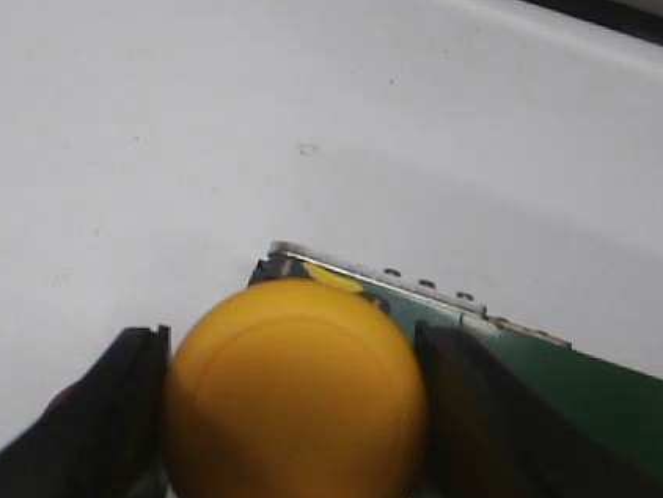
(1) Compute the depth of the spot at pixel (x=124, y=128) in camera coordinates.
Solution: Depth: 353 mm.
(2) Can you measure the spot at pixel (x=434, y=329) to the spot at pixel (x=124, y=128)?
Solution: I get 267 mm.
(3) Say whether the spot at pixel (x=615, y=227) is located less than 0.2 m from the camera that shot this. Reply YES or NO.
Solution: NO.
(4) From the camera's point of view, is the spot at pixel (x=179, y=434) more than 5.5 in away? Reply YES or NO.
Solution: NO.
